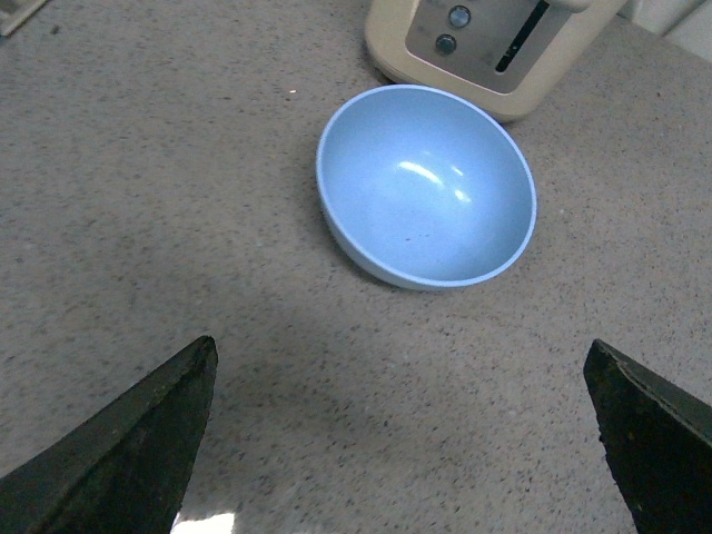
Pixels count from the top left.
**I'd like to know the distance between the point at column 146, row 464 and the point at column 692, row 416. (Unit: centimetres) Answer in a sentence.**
The real-world distance between the point at column 146, row 464 and the point at column 692, row 416 is approximately 9 cm.

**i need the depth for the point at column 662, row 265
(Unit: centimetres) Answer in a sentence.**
The point at column 662, row 265 appears at a camera distance of 35 cm.

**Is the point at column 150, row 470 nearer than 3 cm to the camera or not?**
no

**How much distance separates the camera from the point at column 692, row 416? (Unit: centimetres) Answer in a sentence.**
The z-distance from the camera to the point at column 692, row 416 is 7 cm.

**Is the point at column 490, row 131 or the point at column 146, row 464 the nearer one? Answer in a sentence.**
Looking at the point at column 490, row 131 and the point at column 146, row 464, what sits nearer the lens is the point at column 146, row 464.

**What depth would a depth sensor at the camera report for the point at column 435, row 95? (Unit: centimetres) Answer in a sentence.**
From where the picture was taken, the point at column 435, row 95 is about 28 cm away.

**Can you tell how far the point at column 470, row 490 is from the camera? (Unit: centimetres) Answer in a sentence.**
The image puts the point at column 470, row 490 at a depth of 25 cm.

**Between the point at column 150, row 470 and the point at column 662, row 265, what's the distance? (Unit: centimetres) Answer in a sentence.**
The distance from the point at column 150, row 470 to the point at column 662, row 265 is 39 cm.

